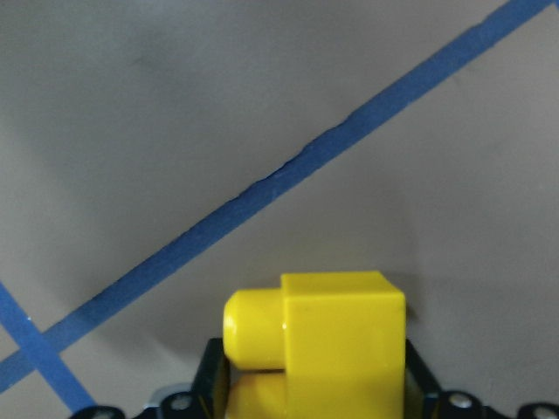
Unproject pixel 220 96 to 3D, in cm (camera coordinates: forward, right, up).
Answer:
(15.3, -2.4, 4.2)

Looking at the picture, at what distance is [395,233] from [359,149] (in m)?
0.036

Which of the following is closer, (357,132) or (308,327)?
(308,327)

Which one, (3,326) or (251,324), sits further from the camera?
(3,326)

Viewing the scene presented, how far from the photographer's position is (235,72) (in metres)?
0.152

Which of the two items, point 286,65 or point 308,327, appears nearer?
point 308,327

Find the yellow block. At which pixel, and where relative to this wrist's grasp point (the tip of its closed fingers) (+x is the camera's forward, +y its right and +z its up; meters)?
[341,335], offset (-0.032, 0.007, 0.018)

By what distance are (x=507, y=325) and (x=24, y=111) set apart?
8.13 inches

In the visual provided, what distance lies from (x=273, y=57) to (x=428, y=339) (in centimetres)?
12.8

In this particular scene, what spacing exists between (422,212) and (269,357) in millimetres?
81

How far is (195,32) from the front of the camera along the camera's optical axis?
15.0 centimetres

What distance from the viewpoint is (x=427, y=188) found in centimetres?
15.9

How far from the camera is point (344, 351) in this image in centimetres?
12.9

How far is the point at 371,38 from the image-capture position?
0.152 m

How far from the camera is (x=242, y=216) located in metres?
0.158

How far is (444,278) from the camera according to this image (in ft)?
0.534

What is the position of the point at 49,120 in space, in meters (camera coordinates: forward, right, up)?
(0.150, -0.087, 0.033)

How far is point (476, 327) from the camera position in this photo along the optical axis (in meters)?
0.165
